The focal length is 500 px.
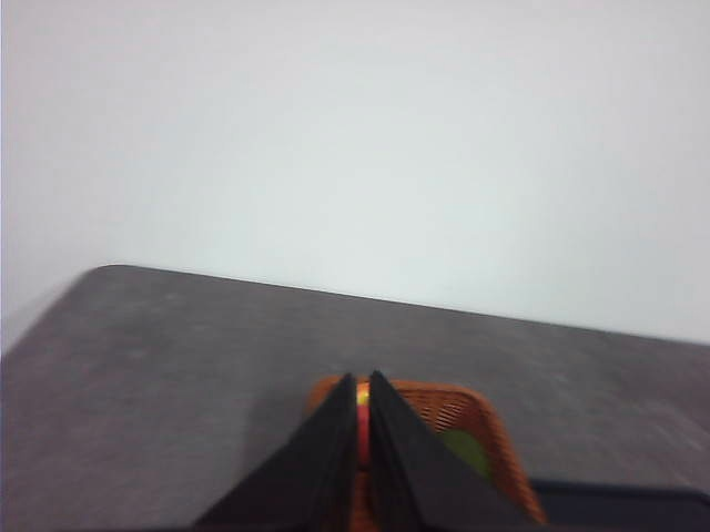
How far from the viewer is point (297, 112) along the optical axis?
26.67 inches

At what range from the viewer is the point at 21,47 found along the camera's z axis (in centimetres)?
61.2

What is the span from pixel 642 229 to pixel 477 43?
0.408 metres

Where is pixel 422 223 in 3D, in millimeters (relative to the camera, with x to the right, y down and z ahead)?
(90, -67, 774)

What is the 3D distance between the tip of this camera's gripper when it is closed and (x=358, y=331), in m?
0.613

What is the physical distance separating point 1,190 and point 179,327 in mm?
314

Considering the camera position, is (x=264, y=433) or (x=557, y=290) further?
(x=557, y=290)

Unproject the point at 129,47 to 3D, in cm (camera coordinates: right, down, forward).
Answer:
(-28.8, -27.1, 62.4)

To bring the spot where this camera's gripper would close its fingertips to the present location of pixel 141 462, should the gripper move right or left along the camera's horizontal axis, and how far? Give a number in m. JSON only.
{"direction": "left", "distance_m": 0.201}

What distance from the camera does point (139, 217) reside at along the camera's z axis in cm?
72.7

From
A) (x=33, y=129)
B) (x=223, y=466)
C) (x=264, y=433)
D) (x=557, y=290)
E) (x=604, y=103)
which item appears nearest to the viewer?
(x=223, y=466)

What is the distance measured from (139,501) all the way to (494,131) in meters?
0.613

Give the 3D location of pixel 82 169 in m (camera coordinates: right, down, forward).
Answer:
(-0.380, -0.133, 0.686)

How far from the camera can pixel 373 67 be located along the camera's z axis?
0.659 meters

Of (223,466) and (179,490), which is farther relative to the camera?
(223,466)

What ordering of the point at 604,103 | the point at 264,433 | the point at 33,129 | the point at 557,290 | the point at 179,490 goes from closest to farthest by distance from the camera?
the point at 179,490, the point at 264,433, the point at 33,129, the point at 604,103, the point at 557,290

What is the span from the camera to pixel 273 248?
771 millimetres

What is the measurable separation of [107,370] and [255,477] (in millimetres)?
550

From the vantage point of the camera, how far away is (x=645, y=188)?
2.553 ft

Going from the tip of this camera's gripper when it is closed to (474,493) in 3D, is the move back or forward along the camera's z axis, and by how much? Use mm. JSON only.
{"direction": "back", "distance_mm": 49}

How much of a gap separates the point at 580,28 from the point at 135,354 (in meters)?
0.692

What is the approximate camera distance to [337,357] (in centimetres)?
66.4

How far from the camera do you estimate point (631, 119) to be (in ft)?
2.380

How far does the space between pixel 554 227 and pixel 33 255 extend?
78.3 centimetres

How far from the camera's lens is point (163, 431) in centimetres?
49.5

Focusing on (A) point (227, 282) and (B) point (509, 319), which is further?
(B) point (509, 319)

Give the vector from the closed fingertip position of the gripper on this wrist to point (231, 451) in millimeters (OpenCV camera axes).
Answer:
(-129, 150, 367)
